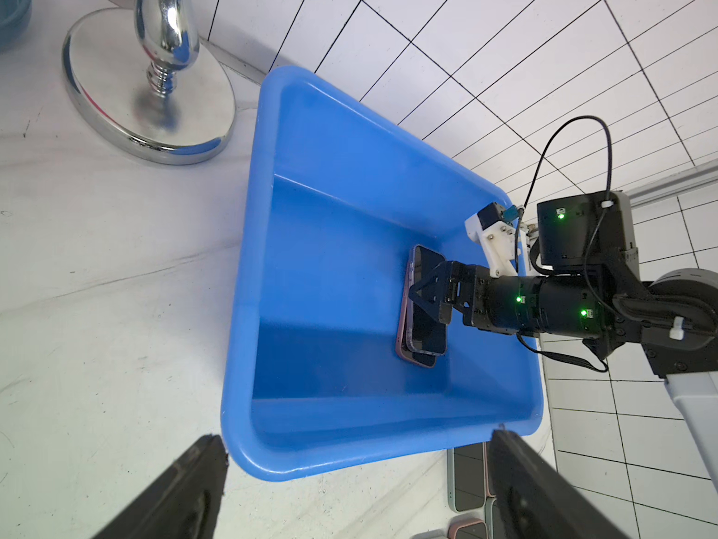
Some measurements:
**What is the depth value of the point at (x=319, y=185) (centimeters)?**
About 40.0 cm.

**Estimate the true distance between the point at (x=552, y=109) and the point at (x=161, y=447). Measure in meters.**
About 0.630 m.

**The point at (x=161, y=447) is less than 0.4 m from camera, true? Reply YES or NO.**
YES.

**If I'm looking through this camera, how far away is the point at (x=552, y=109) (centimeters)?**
About 48.3 cm.

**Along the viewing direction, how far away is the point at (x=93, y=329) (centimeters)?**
About 24.3 cm.

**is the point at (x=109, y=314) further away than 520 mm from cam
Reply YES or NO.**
NO.

